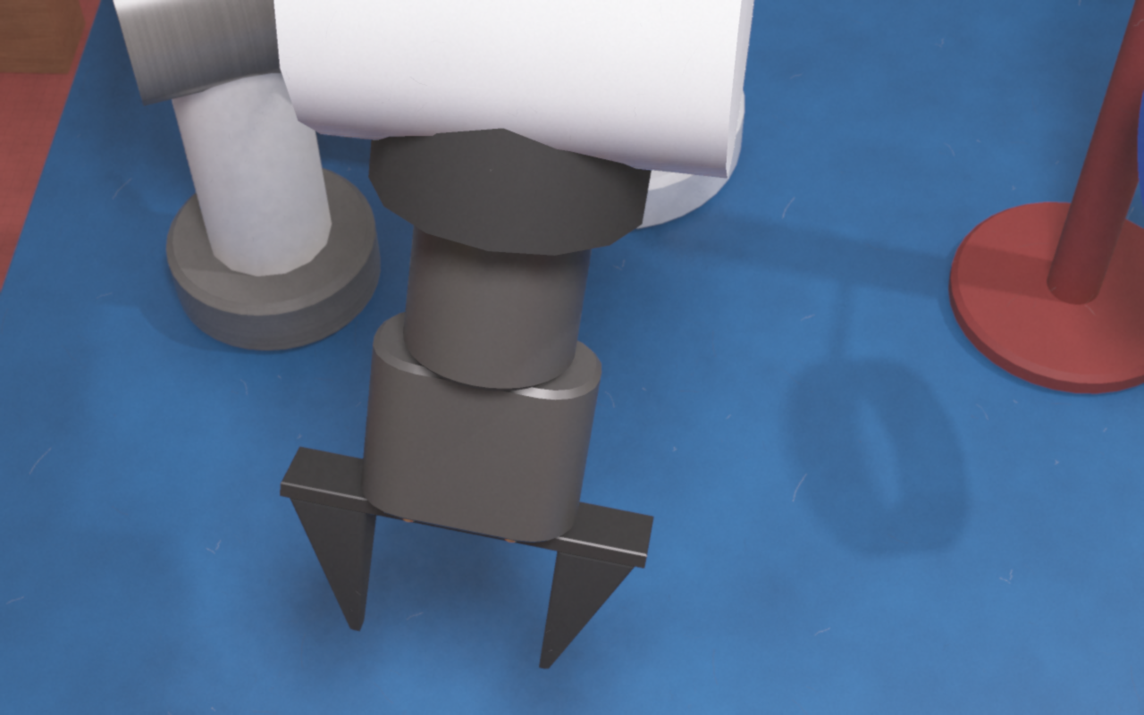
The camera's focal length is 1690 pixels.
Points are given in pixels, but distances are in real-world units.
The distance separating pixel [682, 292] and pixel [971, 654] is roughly 239 millimeters.
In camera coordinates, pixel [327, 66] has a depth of 437 millimeters.
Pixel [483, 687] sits 727 millimeters from the camera.
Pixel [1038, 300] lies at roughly 841 millimeters from the camera.
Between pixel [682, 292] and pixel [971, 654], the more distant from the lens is pixel [682, 292].
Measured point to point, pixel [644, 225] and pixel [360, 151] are 167 millimeters apart.
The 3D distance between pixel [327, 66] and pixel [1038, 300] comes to 503 millimeters.
